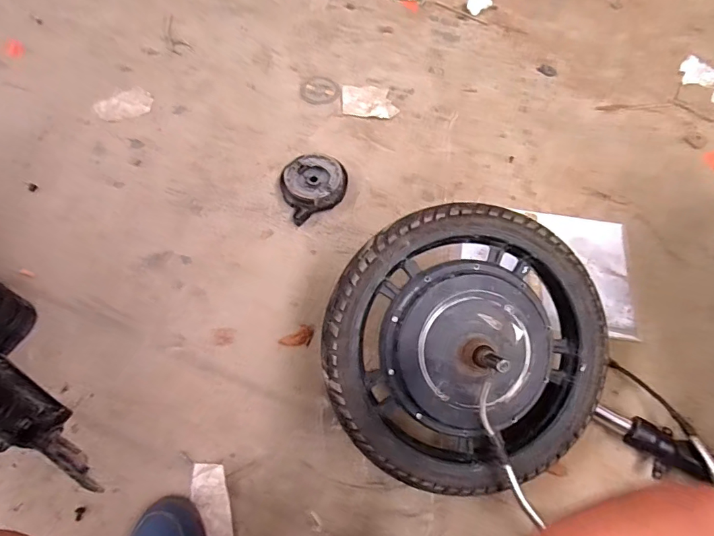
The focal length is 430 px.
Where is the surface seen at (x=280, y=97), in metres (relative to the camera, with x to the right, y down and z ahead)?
(-0.174, -0.387, 0.976)

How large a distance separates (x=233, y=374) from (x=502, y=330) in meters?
0.411

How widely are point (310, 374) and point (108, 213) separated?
498mm

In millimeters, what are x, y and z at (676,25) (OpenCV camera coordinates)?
(830, -631, 1114)

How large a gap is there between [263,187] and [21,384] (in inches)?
20.60

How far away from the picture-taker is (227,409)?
652 millimetres

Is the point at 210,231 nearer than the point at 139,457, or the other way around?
the point at 139,457

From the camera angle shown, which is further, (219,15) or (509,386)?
(219,15)

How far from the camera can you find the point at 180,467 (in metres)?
0.608

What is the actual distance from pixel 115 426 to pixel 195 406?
4.54 inches

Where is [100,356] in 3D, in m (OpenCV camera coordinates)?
(-0.408, 0.141, 0.682)

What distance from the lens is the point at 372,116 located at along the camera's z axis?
94.3 cm

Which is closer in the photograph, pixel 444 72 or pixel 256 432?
pixel 256 432

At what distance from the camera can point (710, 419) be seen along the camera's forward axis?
2.154 feet

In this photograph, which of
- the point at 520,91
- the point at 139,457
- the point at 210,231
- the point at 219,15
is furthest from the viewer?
the point at 219,15

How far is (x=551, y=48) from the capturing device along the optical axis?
1.068 metres

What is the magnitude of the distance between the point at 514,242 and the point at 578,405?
233 millimetres

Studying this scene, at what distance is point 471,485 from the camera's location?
1.841 feet

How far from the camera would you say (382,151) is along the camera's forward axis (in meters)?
0.894

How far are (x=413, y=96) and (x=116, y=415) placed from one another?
851 millimetres

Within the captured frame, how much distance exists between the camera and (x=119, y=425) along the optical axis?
63.6 cm

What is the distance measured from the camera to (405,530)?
588 mm

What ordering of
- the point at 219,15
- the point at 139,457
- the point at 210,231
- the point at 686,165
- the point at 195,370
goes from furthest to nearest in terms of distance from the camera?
the point at 219,15, the point at 686,165, the point at 210,231, the point at 195,370, the point at 139,457
